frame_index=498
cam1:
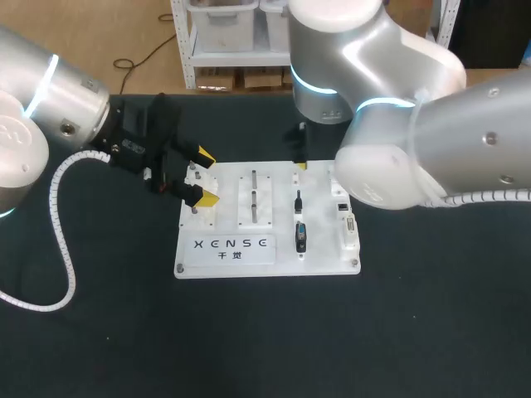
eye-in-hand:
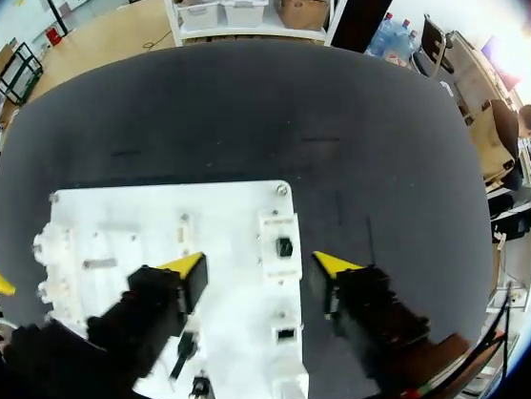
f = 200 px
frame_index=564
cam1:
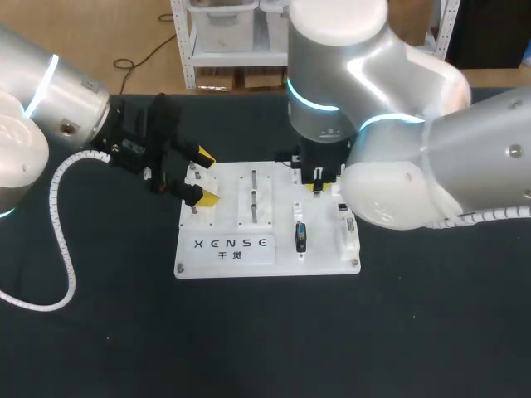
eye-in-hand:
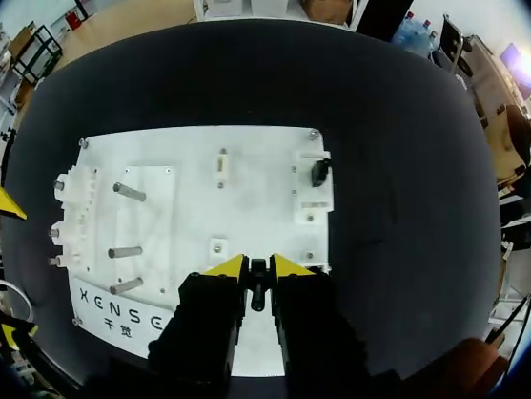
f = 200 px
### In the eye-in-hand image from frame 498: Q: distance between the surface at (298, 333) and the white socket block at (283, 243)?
Approx. 80 mm

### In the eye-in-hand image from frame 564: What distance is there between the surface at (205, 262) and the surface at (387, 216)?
Approx. 179 mm

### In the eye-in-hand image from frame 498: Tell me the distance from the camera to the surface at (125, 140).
Approx. 179 mm

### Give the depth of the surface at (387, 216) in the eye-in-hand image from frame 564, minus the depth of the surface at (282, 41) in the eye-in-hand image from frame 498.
-54 mm

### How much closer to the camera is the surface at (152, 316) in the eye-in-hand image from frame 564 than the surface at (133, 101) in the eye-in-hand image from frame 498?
41 mm

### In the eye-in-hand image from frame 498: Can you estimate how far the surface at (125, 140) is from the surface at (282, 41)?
Approx. 256 mm

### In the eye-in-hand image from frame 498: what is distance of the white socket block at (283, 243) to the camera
Approx. 144 mm

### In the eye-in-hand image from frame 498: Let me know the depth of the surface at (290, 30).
Approx. 996 mm

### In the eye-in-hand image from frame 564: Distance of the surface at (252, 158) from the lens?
Approx. 179 mm

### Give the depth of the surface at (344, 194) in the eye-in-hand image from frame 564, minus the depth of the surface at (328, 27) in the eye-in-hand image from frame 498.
-800 mm

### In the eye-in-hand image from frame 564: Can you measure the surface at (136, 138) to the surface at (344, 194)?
Approx. 223 mm

